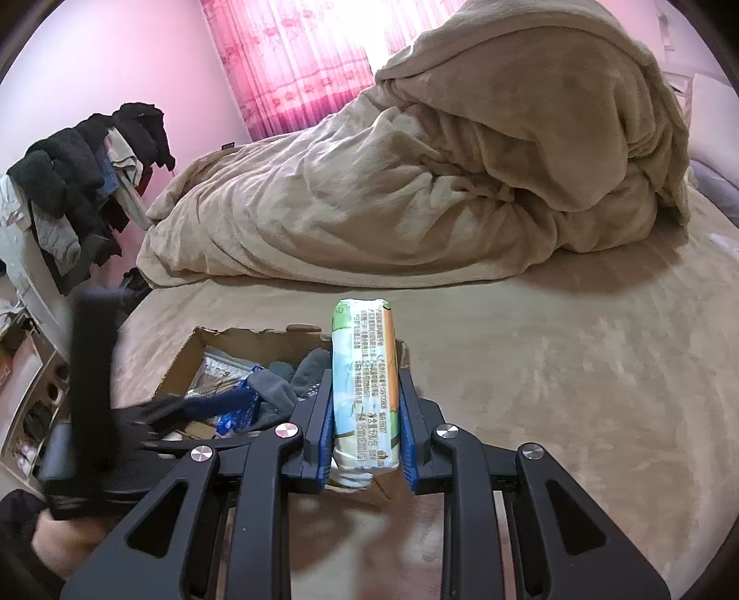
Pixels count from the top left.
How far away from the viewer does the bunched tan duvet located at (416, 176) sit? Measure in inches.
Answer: Around 12.6 in.
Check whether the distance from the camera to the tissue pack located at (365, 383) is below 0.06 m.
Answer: no
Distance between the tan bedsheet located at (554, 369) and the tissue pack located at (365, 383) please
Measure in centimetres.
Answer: Estimated: 22.8 cm.
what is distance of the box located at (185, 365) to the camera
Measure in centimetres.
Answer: It's roughly 27.7 cm from the lens.
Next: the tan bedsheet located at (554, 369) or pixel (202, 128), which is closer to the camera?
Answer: Looks like the tan bedsheet located at (554, 369).
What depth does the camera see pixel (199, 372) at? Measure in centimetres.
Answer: It's about 27.8 cm away.
